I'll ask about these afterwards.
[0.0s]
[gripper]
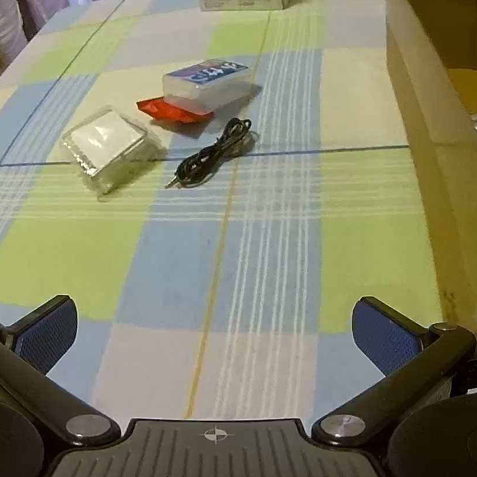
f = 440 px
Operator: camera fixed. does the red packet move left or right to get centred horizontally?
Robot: right
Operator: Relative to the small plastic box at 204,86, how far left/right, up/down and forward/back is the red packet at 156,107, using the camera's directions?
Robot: left 49mm, then down 11mm, then forward 38mm
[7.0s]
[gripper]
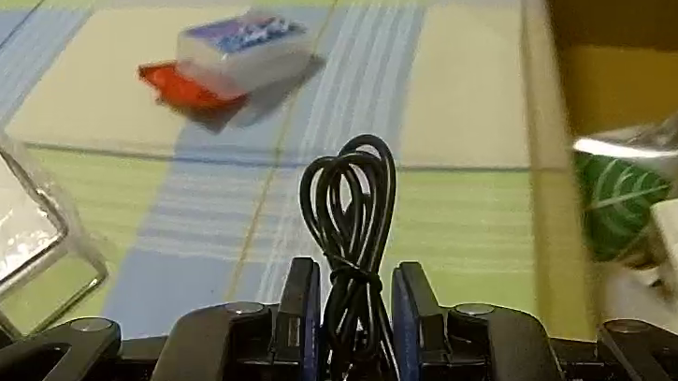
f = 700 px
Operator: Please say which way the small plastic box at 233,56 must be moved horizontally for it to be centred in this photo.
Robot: right
